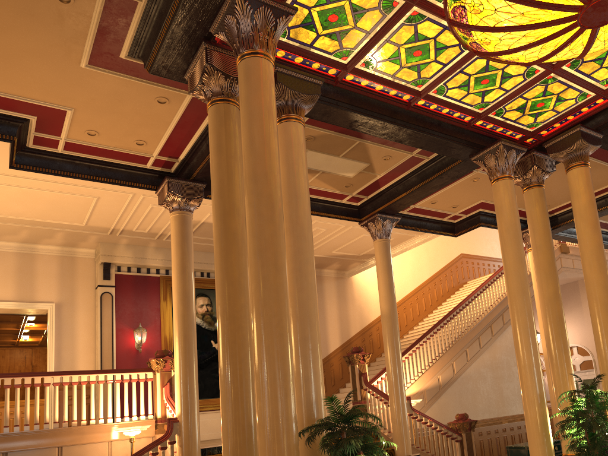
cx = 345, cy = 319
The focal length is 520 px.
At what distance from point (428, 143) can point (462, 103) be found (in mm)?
765

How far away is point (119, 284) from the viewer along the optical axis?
40.8 feet

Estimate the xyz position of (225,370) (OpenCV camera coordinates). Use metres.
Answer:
(-1.17, 0.50, 5.10)

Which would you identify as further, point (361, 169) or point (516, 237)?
point (361, 169)

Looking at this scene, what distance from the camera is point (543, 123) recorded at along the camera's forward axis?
329 inches

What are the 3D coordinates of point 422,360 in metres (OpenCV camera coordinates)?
(1.92, 0.98, 12.67)

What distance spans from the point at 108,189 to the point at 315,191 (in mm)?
3800

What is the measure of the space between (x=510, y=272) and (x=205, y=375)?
27.1 feet

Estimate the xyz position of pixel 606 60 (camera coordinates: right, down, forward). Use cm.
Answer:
(345, -347, 689)

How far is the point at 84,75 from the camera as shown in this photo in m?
6.21

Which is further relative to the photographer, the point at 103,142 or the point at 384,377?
the point at 384,377

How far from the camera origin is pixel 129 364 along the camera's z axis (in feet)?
40.1

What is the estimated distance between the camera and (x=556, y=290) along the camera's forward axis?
333 inches

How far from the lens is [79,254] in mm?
12273

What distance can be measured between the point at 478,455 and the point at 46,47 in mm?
12016

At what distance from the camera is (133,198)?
9912mm

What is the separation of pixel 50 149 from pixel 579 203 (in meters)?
8.10

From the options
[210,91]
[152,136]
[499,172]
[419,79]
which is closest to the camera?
[210,91]

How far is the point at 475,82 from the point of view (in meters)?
7.08

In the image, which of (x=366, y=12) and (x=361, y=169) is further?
(x=361, y=169)

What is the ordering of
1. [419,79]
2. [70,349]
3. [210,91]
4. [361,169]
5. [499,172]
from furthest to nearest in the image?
[70,349], [361,169], [499,172], [419,79], [210,91]

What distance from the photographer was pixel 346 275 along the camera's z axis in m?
16.7

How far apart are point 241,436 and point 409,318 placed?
13343 millimetres
